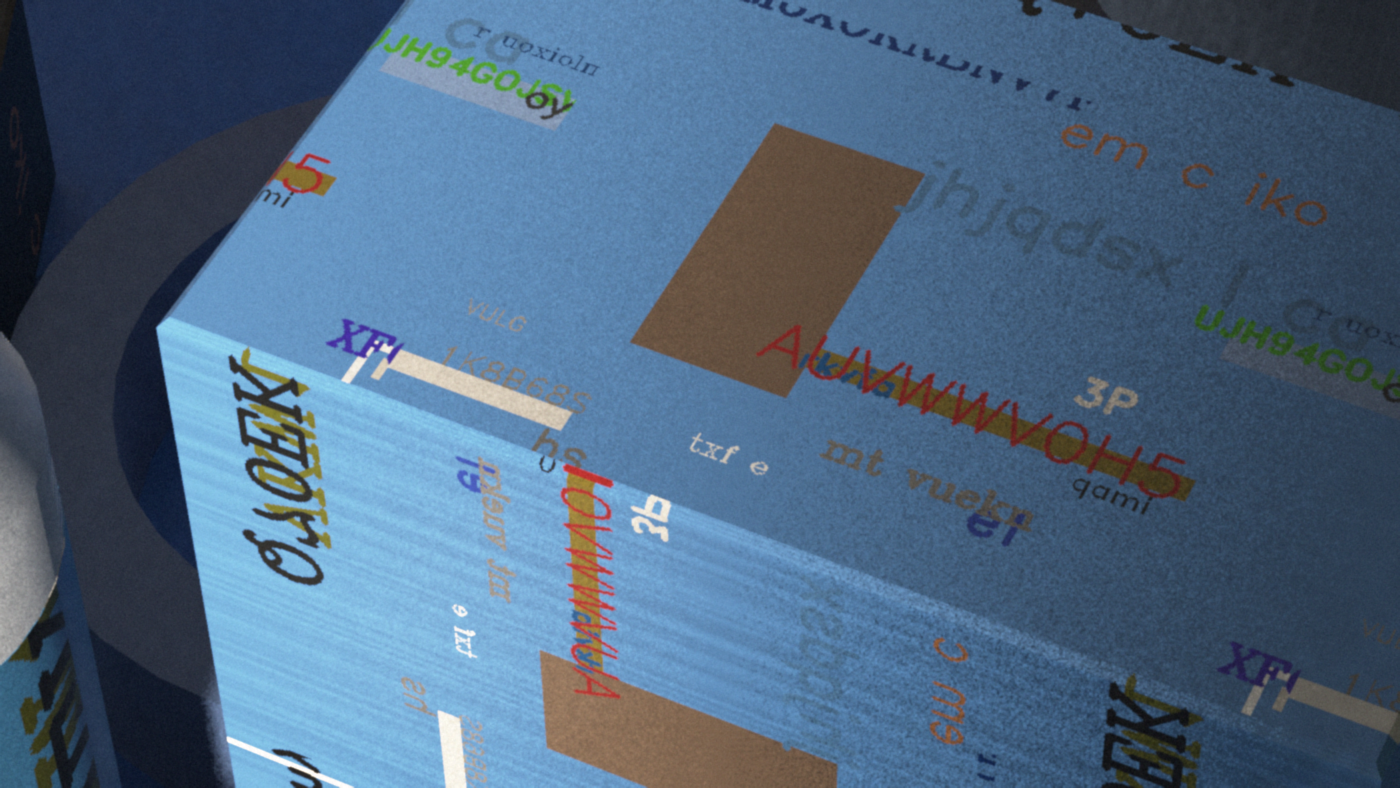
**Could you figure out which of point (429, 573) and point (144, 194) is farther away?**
point (144, 194)

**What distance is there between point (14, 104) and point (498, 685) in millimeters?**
219

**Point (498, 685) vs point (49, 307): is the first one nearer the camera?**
Yes

